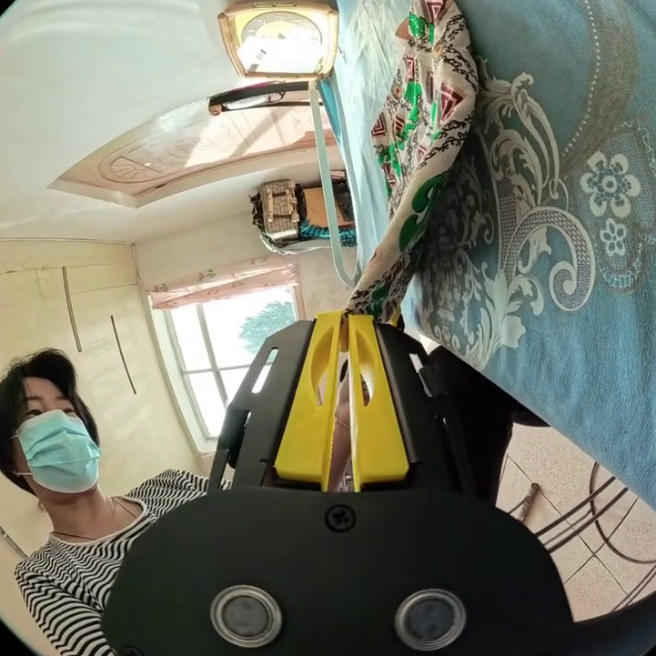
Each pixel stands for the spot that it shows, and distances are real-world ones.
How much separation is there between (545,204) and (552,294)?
64mm

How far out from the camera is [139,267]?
2.862 meters

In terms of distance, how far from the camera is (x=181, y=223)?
2573 millimetres

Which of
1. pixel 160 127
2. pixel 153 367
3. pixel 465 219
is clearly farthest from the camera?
pixel 153 367

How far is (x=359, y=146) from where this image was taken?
0.537m

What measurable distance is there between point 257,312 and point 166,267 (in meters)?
1.367

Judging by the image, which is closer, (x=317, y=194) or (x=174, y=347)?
(x=317, y=194)

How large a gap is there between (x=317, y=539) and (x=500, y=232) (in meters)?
0.236

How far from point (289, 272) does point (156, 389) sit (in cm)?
252.8

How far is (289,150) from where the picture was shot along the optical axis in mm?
1644

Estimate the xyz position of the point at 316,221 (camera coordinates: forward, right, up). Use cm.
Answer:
(214.8, -10.9, 94.4)

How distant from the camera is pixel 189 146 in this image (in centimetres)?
122.8

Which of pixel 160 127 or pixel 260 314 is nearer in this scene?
pixel 160 127

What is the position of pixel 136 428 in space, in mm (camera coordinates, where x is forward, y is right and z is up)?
(2580, -2457, -1284)

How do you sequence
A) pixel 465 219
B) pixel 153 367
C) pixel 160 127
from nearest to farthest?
pixel 465 219 < pixel 160 127 < pixel 153 367

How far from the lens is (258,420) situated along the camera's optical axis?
72 millimetres

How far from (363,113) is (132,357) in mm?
3589

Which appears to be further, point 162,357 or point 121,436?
point 162,357

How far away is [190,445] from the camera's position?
142.33 inches

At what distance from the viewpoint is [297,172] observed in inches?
73.41

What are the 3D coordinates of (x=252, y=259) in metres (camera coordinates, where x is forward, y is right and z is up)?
(2.833, -0.883, 0.789)

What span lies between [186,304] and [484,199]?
3403 mm

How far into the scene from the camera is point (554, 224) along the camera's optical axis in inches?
4.76
